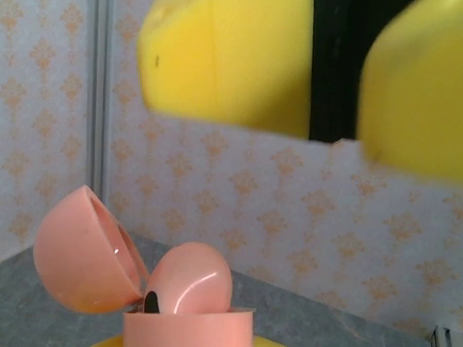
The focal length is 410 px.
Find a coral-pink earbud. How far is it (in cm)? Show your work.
Position in the image: (190, 281)
Edge pixels: (150, 278), (230, 278)
Span in pixels = 230 − 150 = 80 px
Physical span ≈ 1.4 cm
Distance from the camera = focal length × physical span ÷ span in pixels = 410 × 1.4 ÷ 80 = 7.2 cm
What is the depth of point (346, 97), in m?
0.126
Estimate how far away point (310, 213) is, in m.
0.731
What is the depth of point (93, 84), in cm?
82.5
